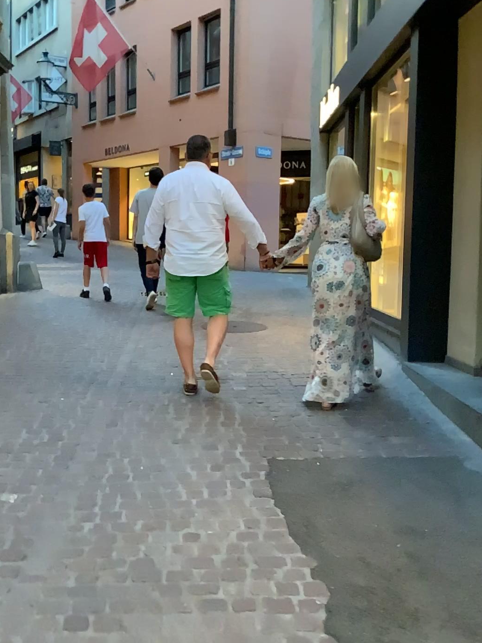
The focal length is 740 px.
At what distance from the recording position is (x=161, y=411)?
15.4ft

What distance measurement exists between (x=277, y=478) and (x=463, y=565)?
41.5 inches

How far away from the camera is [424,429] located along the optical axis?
447 cm

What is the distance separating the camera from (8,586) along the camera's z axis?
257 centimetres

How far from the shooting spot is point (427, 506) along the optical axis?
11.0ft

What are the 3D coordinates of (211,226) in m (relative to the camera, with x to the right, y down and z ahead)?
(-0.20, -0.64, 4.96)

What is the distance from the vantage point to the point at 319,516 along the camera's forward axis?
3.21 meters

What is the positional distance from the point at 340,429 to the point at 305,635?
2.16 meters

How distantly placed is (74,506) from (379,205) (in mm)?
2849

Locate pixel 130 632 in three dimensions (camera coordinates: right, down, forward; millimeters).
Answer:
(-344, 964, 2336)

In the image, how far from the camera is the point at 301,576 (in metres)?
2.70

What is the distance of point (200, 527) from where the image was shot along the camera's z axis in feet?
10.1

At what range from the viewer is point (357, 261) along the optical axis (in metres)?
4.88

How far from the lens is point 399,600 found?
8.37 ft

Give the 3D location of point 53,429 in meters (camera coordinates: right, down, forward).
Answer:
(-1.09, 0.63, 4.29)
